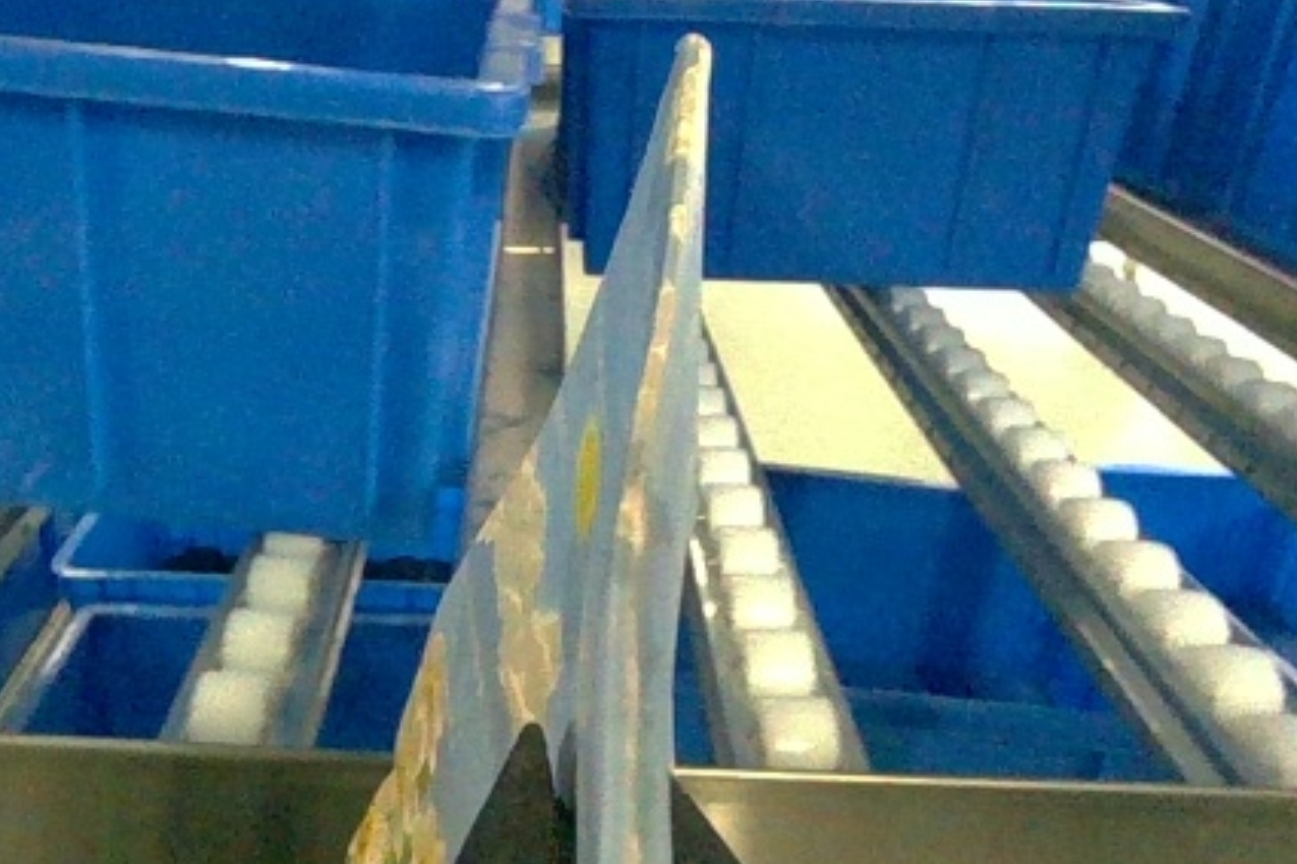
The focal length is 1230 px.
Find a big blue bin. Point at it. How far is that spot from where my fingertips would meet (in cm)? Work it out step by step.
Where the fingertips would meet: at (592, 762), depth ≈ 10.1 cm
Big blue bin: at (962, 175), depth ≈ 73.6 cm
Ahead = object depth - fingertip depth = 73.6 - 10.1 = 63.5 cm
Right of the fingertips ≈ 27.8 cm
Down from the fingertips ≈ -20.8 cm
Straight-line distance = √(ahead² + right² + down²) = √(63.5² + 27.8² + (-20.8)²) = 72.4 cm
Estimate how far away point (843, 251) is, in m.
0.756
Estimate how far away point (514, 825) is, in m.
0.082
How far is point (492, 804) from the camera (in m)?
0.084
